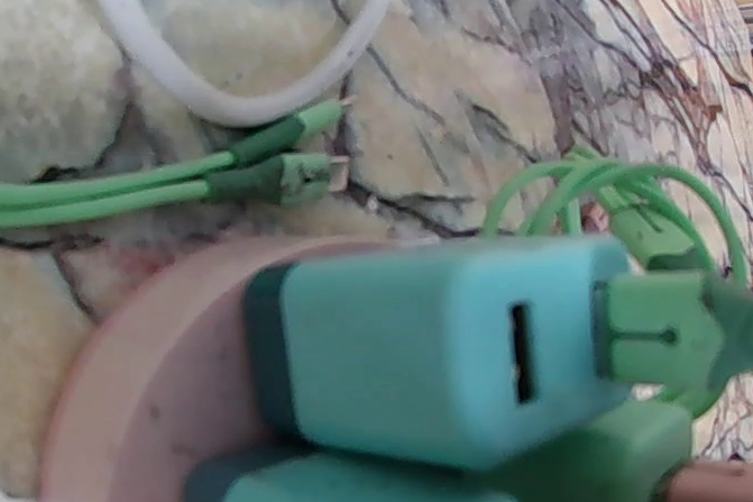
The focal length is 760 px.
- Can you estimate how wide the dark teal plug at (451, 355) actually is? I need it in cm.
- 2.6 centimeters
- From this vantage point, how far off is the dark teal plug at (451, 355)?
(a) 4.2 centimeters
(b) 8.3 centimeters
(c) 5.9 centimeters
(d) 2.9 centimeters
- b
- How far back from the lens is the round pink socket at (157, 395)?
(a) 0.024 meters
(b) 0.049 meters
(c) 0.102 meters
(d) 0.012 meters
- c
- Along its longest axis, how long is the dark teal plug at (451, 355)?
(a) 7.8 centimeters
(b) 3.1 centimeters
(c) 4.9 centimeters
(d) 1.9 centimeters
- c
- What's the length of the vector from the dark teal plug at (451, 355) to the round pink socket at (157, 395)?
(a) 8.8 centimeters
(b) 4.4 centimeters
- b
